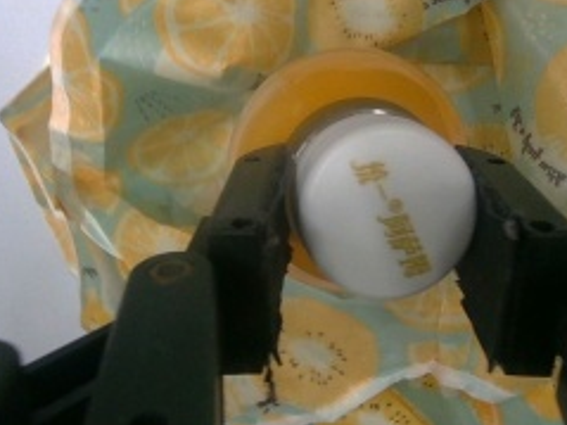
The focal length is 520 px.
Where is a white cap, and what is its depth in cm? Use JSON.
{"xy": [385, 205], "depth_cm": 8.9}
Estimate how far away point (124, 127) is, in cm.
19.2
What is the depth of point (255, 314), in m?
0.08
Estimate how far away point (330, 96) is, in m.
0.13
